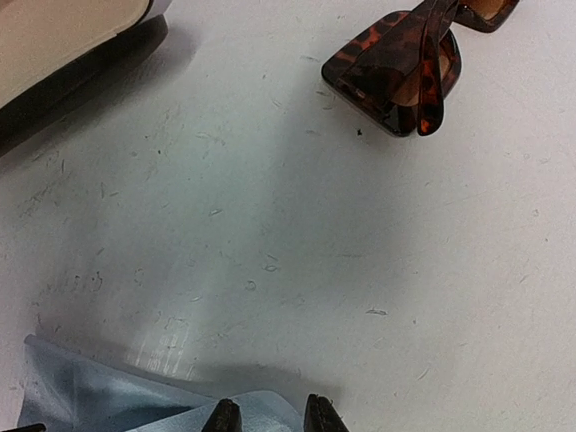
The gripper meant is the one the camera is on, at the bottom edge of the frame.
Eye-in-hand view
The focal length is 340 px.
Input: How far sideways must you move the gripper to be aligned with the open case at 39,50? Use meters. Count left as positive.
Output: 0.120
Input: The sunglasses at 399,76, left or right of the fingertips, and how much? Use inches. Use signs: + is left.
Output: -1.8
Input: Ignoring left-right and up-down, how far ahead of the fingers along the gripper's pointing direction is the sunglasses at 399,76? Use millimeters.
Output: 61
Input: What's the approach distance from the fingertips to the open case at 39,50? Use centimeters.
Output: 9.9
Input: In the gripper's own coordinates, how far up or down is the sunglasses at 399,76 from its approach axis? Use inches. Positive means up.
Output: 3.7
